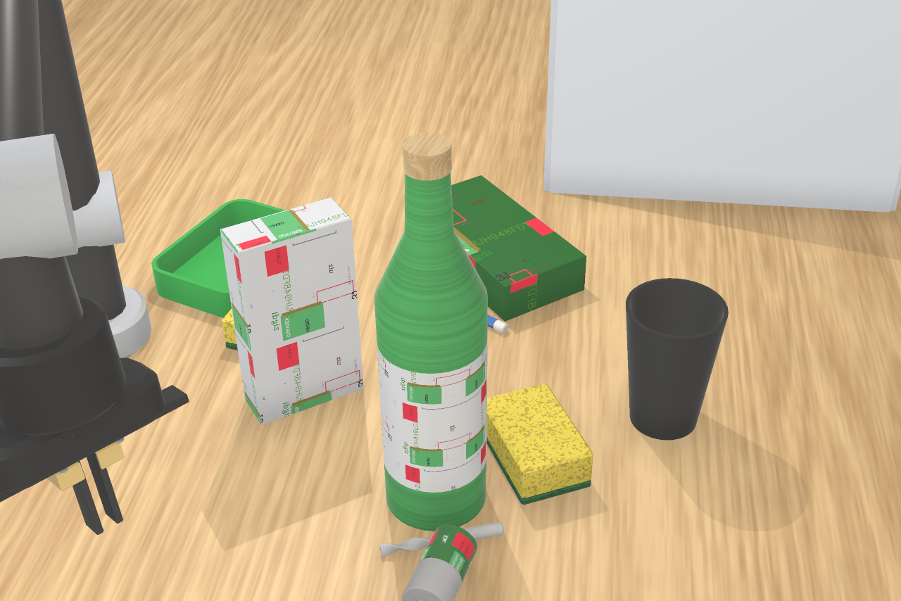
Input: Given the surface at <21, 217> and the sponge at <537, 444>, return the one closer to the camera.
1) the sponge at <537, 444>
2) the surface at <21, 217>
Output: 2) the surface at <21, 217>
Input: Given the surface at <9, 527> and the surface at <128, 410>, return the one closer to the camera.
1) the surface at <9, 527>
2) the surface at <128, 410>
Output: 2) the surface at <128, 410>
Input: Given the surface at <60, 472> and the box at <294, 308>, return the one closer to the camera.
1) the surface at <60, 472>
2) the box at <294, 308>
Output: 1) the surface at <60, 472>
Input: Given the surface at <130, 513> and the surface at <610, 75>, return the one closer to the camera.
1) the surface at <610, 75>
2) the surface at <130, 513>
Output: 2) the surface at <130, 513>
